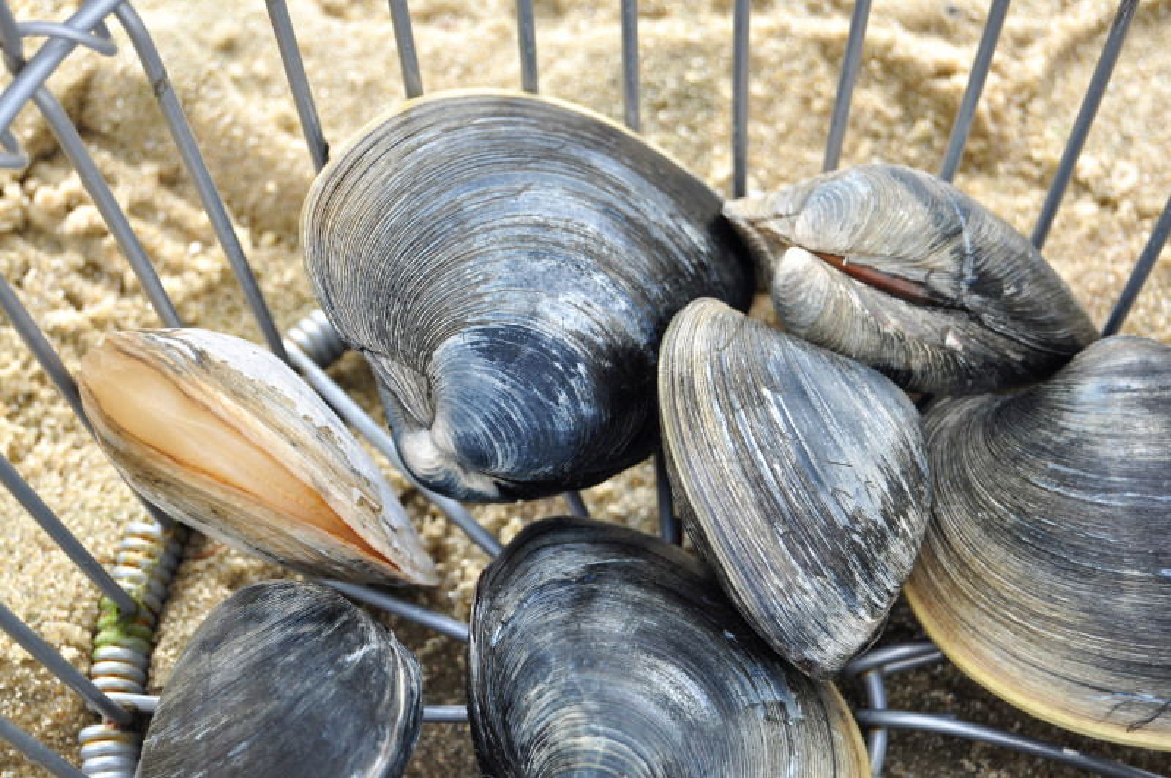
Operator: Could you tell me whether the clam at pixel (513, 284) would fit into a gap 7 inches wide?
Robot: yep
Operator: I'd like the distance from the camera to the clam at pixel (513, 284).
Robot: about 11.9 inches
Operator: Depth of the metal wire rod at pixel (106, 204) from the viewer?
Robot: about 11.2 inches
